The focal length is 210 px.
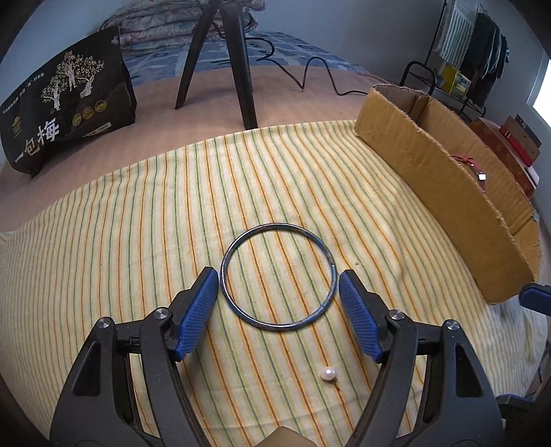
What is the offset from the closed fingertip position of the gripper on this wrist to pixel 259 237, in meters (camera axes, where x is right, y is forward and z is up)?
(-0.011, 0.007, 0.021)

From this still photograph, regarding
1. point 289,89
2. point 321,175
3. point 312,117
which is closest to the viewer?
point 321,175

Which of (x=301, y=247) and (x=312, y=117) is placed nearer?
(x=301, y=247)

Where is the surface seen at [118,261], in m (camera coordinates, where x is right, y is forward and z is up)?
(-0.107, 0.113, -0.030)

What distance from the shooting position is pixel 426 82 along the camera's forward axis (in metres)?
1.16

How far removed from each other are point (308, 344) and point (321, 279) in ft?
0.13

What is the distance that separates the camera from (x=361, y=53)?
1.27 metres

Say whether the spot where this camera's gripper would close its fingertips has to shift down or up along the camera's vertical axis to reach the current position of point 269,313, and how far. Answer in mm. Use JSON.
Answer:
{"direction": "down", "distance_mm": 19}

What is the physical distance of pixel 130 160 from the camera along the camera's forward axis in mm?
172

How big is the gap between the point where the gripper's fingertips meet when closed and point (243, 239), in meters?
0.03

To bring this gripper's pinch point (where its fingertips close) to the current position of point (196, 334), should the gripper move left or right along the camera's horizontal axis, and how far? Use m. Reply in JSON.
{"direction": "left", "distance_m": 0.034}

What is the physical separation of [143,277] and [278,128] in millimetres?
180

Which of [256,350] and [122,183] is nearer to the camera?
[256,350]

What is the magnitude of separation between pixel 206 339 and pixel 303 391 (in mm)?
60

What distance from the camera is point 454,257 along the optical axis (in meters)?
0.14

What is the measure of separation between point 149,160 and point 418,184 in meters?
0.25

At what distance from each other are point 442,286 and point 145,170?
26.9 centimetres

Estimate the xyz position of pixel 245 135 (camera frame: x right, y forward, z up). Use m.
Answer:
(-0.030, 0.193, 0.079)

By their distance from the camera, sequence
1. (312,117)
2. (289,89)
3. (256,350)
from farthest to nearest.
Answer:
(289,89)
(312,117)
(256,350)

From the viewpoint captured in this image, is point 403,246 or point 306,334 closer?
point 306,334

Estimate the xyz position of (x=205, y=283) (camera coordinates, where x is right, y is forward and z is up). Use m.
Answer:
(-0.035, 0.097, -0.033)

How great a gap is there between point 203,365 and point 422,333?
0.350ft

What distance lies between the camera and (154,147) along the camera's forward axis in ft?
0.61

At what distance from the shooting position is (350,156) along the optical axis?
0.19 m

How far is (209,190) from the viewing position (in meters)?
0.15

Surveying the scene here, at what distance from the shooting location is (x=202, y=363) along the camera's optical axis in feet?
0.29

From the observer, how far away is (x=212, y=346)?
0.10 m
